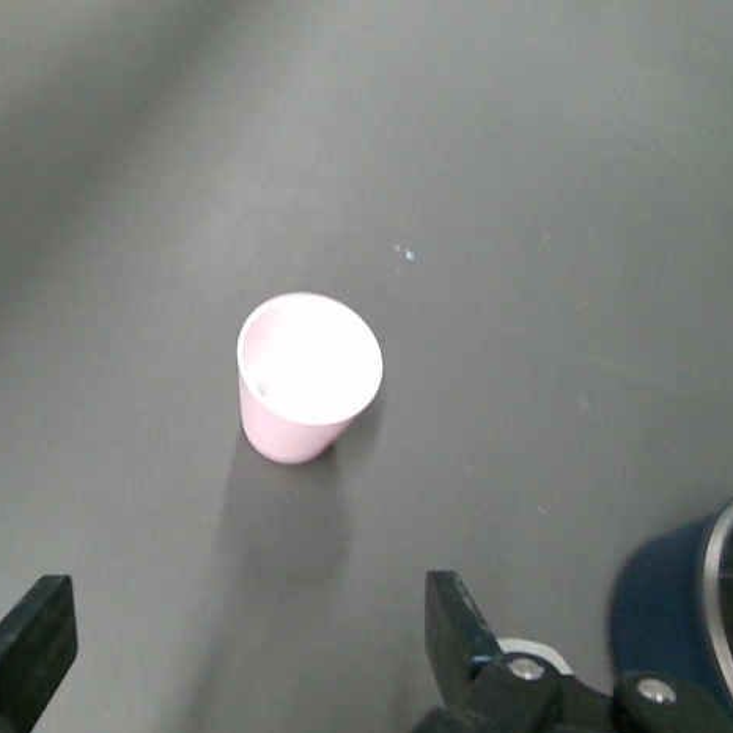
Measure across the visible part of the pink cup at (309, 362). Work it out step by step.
Actual span ~ 9.4 cm
Endpoints: (309, 293), (309, 460)
Span in pixels = 460 - 293 = 167 px
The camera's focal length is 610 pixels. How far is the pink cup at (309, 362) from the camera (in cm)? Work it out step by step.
Depth = focal length * actual span / span in pixels = 610 * 9.4 / 167 = 34.3 cm
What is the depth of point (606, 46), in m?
0.659
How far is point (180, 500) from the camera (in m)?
0.350
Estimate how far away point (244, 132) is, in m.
0.503
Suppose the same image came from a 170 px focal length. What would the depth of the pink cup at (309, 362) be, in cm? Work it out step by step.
Depth = focal length * actual span / span in pixels = 170 * 9.4 / 167 = 9.6 cm
